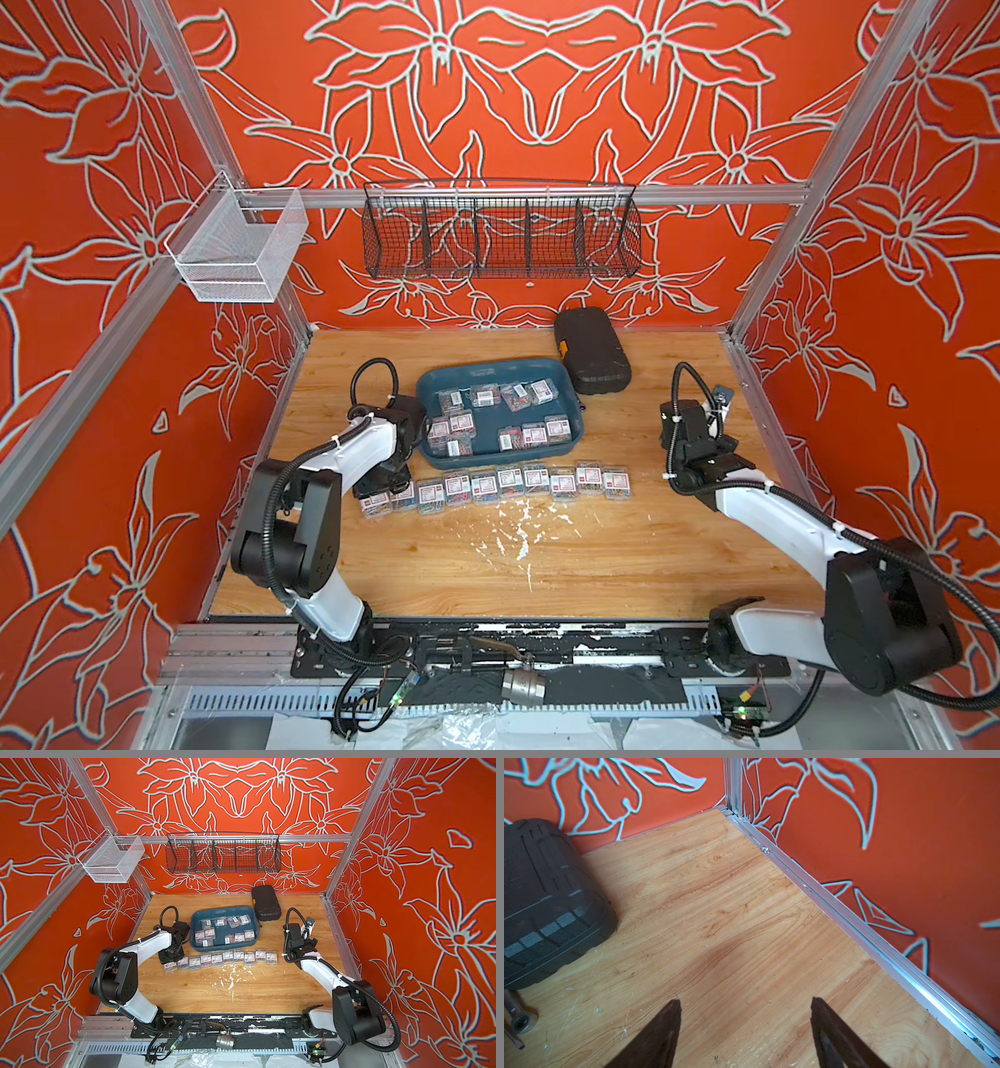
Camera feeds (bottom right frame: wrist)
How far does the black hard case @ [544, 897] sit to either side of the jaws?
left: 24 cm
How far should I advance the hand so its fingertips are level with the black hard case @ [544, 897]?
13 cm
